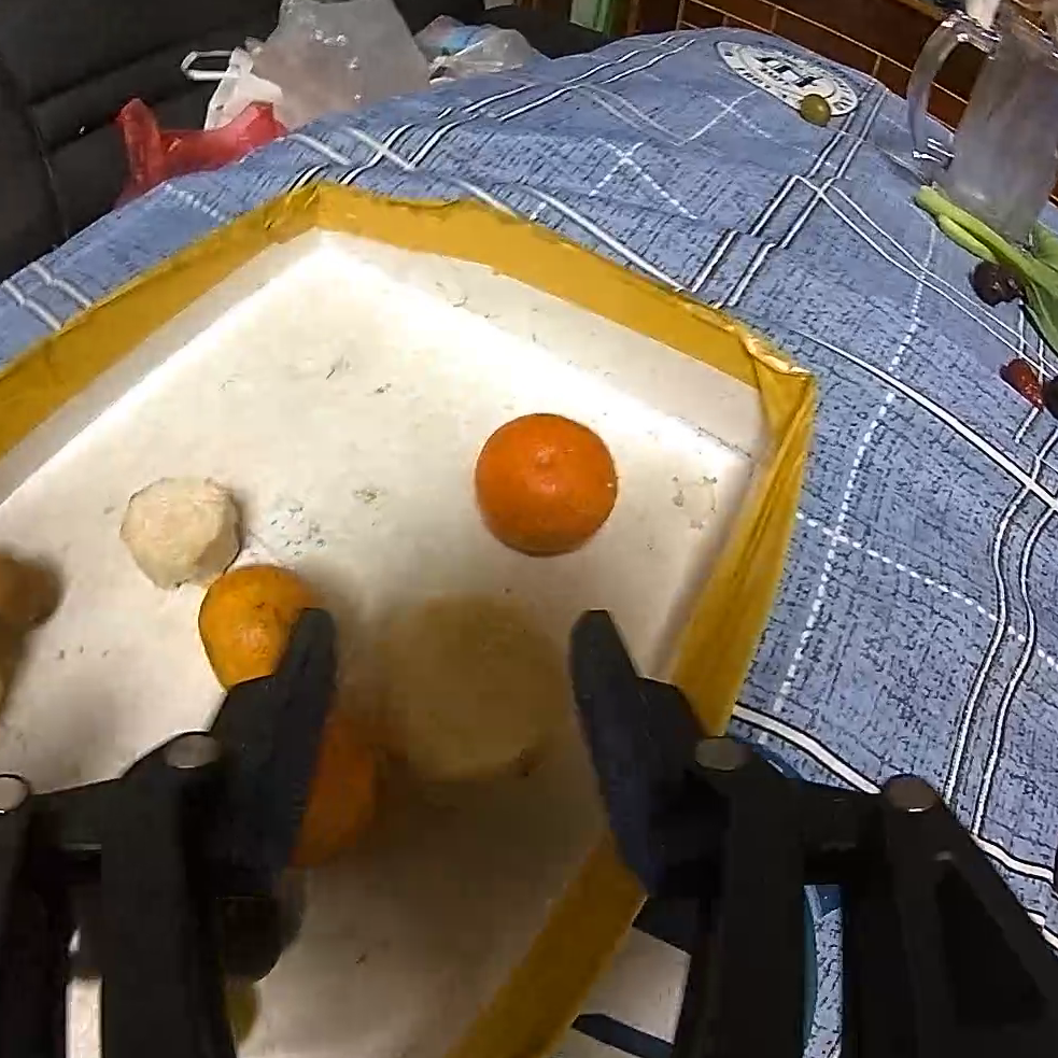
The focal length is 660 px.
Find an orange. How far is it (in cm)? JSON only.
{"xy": [546, 475], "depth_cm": 15.6}
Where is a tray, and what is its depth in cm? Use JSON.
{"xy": [325, 358], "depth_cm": 21.1}
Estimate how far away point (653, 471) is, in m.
0.189
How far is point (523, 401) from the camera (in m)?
0.204
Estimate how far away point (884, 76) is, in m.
0.738
